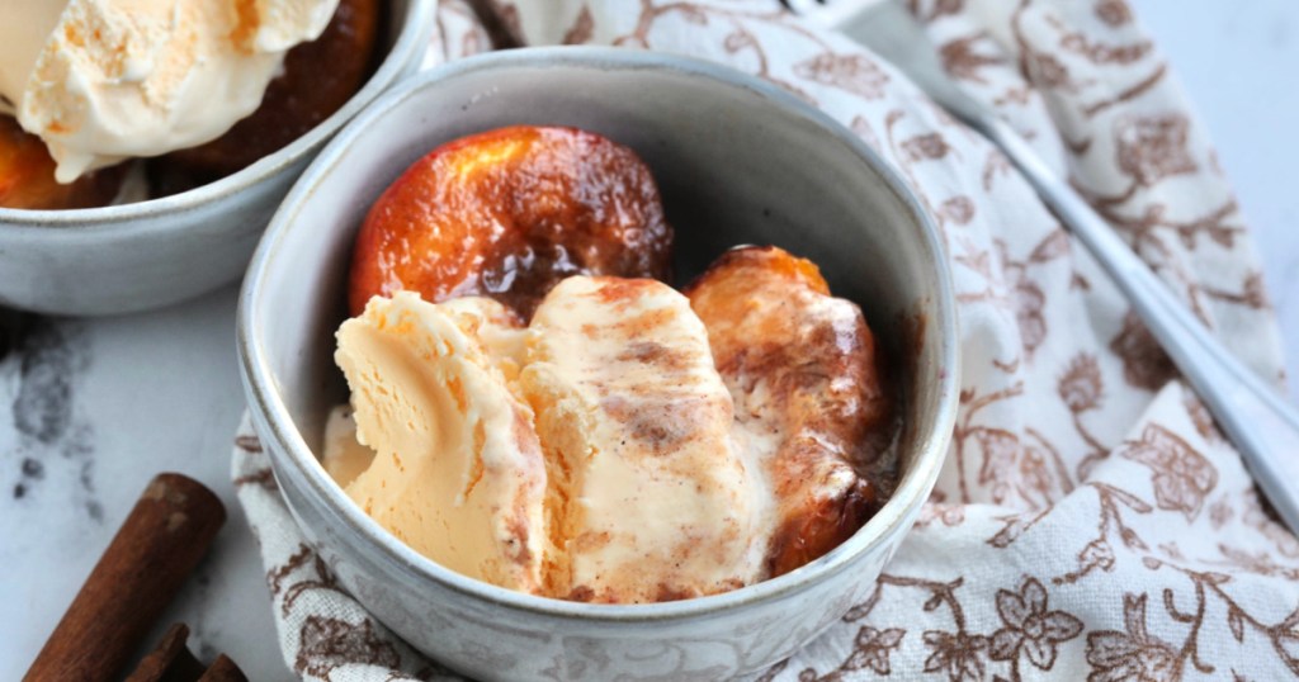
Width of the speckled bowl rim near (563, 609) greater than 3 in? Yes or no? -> Yes.
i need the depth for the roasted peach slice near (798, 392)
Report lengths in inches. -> About 14.0 in.
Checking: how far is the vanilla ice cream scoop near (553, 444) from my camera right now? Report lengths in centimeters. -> About 34.7 cm.
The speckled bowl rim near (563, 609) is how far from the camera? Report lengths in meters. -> About 0.319 m.
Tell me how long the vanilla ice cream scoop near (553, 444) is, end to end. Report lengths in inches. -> About 2.8 in.
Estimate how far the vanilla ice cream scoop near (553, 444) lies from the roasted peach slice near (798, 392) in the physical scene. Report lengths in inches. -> About 1.6 in.
